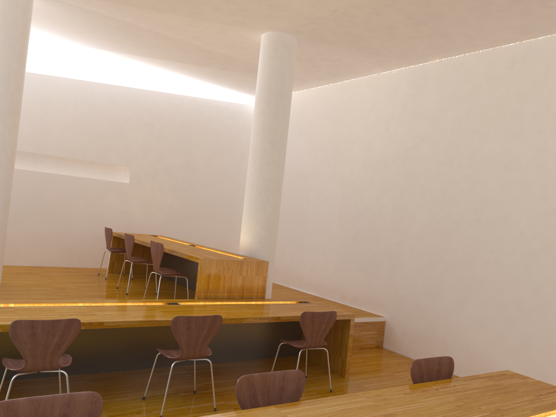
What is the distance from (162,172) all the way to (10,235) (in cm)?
244

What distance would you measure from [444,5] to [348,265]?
3.46 m

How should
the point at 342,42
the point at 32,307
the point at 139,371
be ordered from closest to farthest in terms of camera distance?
the point at 32,307 < the point at 139,371 < the point at 342,42

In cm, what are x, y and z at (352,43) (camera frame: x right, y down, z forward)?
(85, -189, 550)

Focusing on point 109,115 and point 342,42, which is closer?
point 342,42

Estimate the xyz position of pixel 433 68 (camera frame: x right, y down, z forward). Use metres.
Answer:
(1.83, -1.65, 5.67)

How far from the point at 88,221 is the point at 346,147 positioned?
409 centimetres

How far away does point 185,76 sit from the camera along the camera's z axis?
26.0ft

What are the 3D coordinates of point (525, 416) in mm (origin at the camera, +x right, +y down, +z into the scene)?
(1186, 997, 2305)

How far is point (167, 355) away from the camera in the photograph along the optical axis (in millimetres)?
3393

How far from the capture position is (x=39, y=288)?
5.43 meters

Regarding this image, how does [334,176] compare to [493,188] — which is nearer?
[493,188]

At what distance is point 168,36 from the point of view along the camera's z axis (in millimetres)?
6124

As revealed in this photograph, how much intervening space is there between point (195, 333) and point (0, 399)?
1.39m

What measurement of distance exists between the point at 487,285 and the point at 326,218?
2680 millimetres

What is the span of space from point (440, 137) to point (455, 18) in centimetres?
138

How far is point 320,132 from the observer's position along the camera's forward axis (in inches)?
290

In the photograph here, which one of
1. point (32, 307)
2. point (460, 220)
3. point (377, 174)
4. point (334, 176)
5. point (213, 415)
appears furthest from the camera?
point (334, 176)

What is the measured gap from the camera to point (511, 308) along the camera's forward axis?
460cm

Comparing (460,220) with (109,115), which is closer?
(460,220)

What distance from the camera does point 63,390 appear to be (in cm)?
355

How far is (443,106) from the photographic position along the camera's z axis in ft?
18.0

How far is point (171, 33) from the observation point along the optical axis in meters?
6.01
